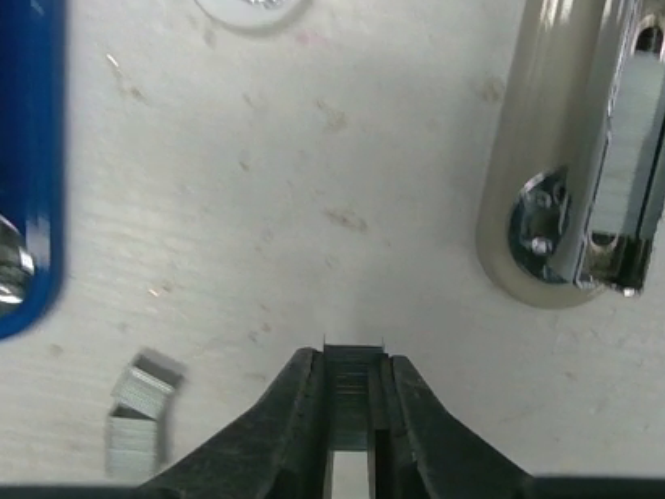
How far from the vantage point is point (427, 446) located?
0.09 m

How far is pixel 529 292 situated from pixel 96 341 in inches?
4.21

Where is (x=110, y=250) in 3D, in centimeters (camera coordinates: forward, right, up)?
(17.0, -5.3, 0.0)

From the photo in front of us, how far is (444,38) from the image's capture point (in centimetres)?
15.9

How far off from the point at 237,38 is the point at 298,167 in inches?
1.24

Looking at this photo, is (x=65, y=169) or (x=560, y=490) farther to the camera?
(x=65, y=169)

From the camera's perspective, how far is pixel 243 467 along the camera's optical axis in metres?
0.08

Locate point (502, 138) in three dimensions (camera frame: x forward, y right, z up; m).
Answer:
(0.162, 0.039, 0.026)

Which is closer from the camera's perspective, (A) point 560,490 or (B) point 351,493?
(A) point 560,490

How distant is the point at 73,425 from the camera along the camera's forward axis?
18.2 cm

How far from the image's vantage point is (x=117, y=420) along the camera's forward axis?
174 millimetres

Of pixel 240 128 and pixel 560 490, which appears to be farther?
pixel 240 128

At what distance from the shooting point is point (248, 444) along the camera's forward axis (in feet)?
0.30

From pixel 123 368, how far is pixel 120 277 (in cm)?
2.4

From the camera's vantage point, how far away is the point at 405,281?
0.17m

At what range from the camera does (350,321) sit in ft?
0.57

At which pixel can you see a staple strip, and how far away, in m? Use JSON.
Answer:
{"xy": [353, 358], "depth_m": 0.152}

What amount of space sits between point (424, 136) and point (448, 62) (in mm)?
17
